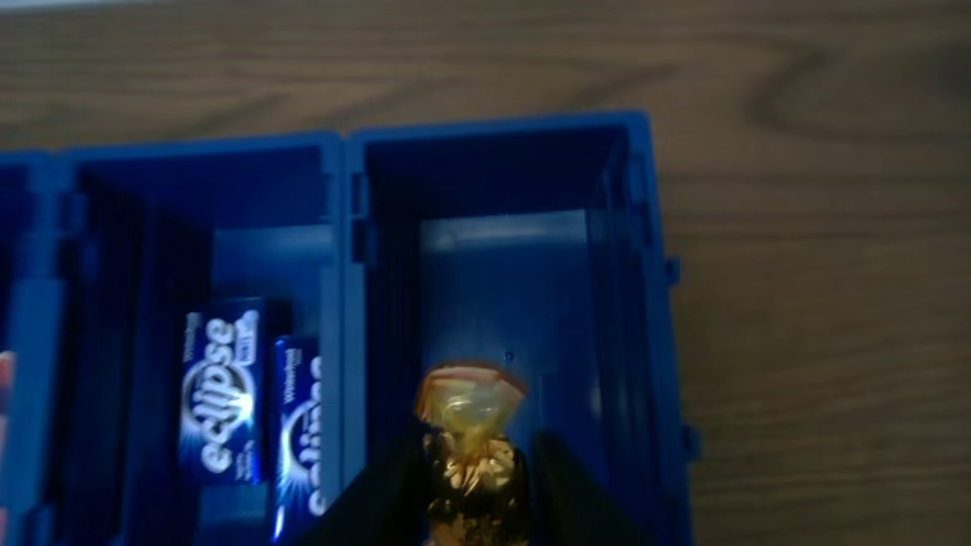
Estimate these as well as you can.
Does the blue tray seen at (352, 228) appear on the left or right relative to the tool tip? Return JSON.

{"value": "left"}

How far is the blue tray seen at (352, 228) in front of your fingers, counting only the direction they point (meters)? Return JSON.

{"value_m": 0.073}

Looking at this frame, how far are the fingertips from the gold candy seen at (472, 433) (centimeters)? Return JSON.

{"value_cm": 1.5}

